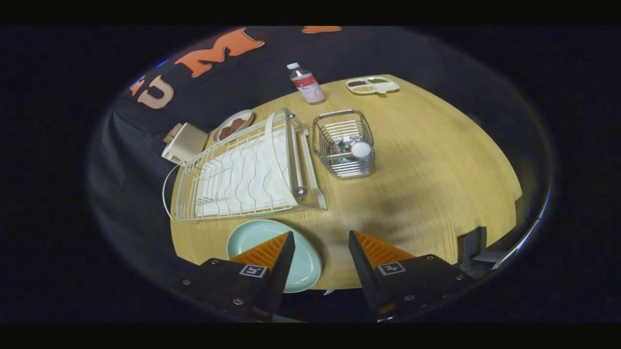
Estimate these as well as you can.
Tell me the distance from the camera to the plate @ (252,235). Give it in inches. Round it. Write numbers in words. Eleven inches.
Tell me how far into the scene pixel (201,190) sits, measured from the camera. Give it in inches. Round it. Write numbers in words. Eighteen inches.
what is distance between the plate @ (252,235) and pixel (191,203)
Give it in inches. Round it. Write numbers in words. Thirteen inches.
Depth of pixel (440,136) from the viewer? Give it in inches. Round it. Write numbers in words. Nine inches.
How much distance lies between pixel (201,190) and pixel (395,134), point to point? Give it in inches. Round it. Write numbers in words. Twenty-three inches.
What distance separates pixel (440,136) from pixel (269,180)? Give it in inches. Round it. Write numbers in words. Fifteen inches.
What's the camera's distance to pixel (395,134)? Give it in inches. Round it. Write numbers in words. Eleven inches.
